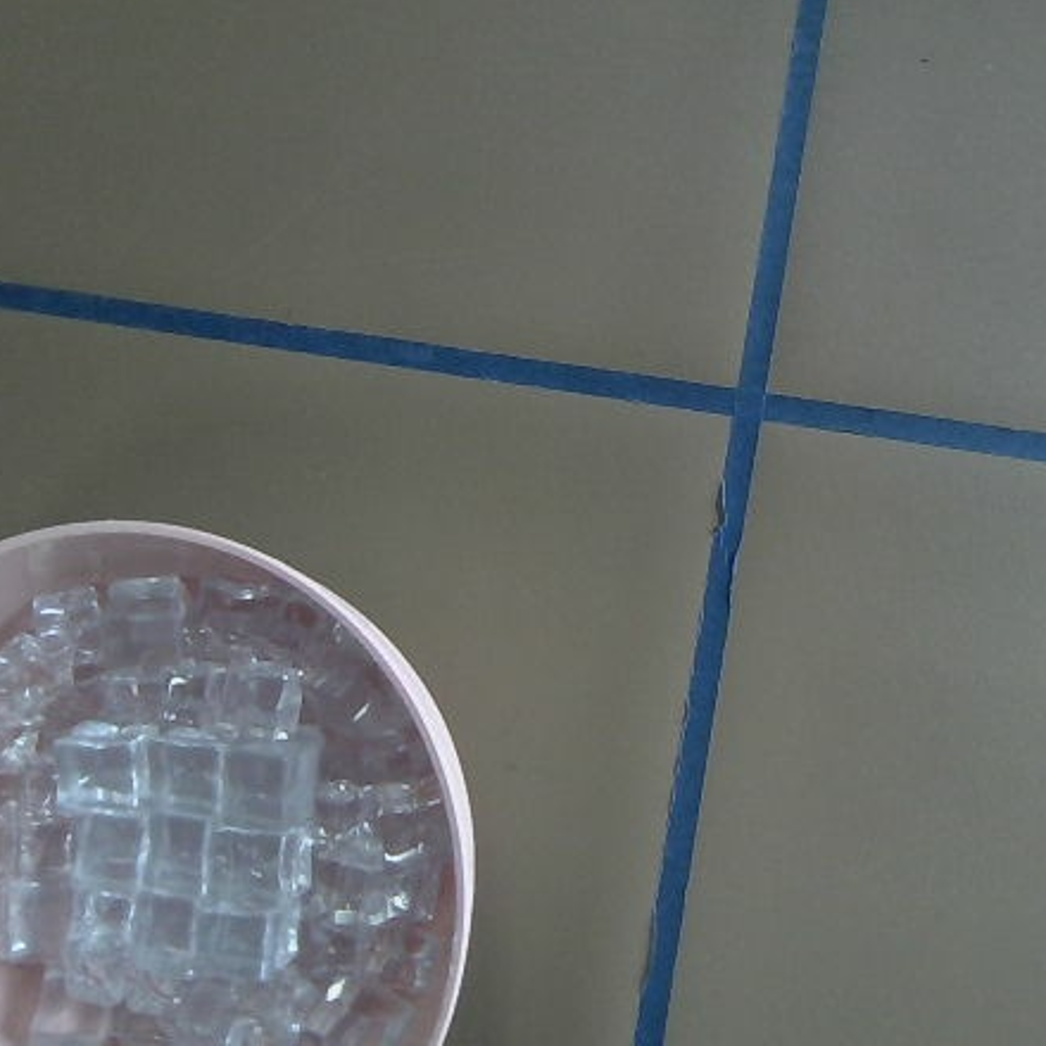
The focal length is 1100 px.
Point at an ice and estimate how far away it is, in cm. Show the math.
Location: (101, 759)
Endpoints: (58, 767), (146, 767)
Size in the image = 146 - 58 = 88 px
Real size: about 2.7 cm
Distance = focal length * real size / size in the image = 1100 * 2.7 / 88 = 33.8 cm
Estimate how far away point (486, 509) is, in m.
0.397
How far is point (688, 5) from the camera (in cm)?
40.5
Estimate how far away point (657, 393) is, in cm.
39.6
